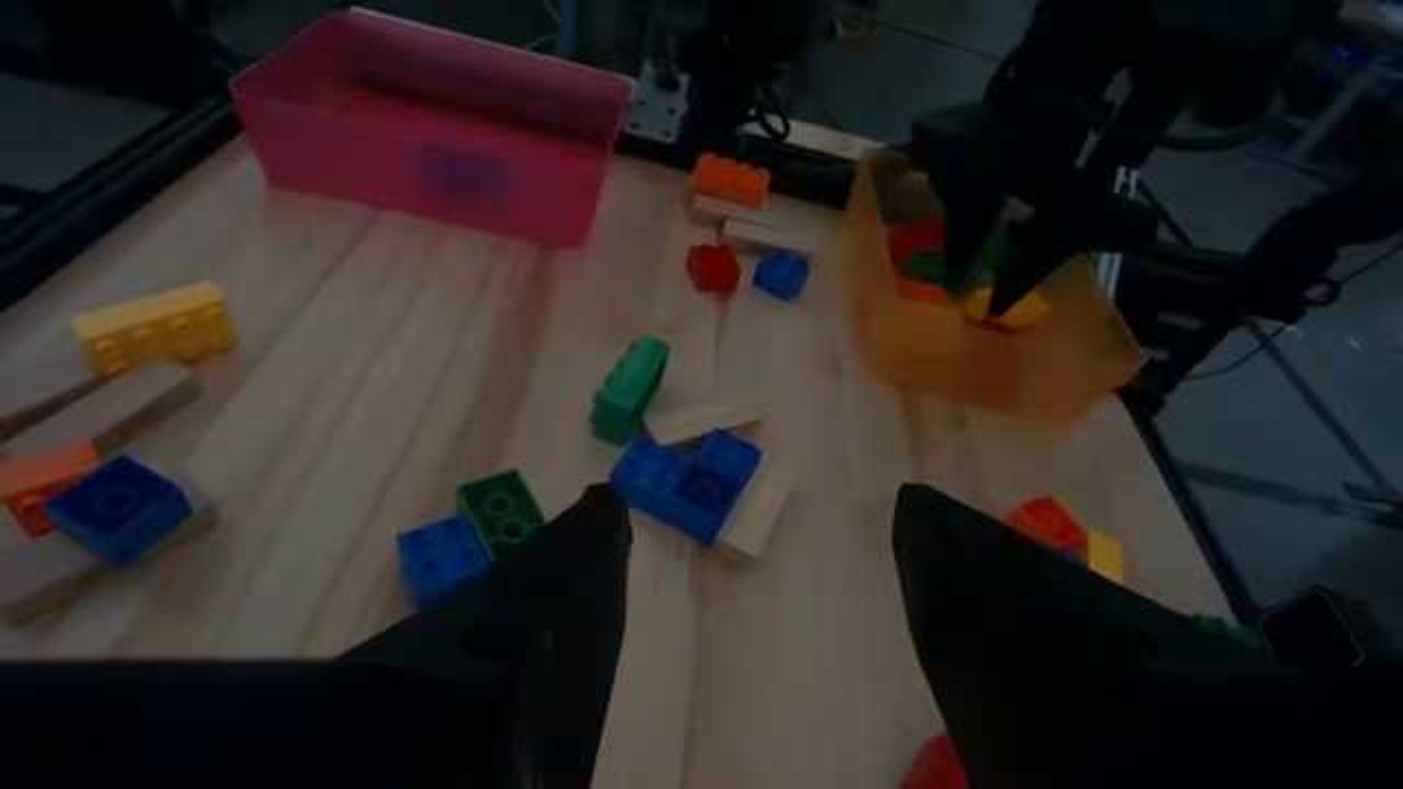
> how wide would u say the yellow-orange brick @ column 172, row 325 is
3.1 cm
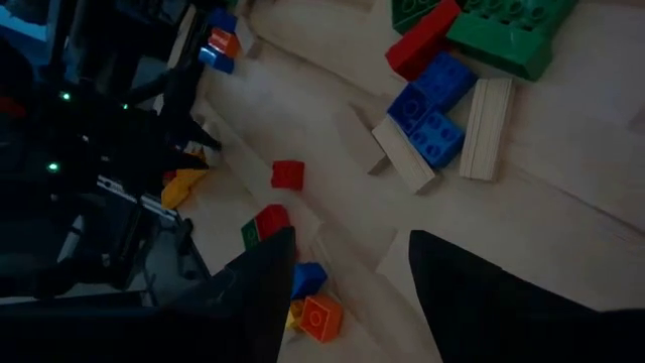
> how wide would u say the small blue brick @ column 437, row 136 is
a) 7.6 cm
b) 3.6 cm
b
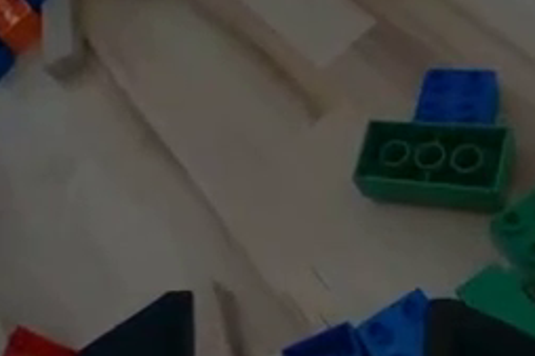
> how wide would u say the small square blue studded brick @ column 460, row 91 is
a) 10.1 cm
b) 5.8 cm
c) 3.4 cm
c
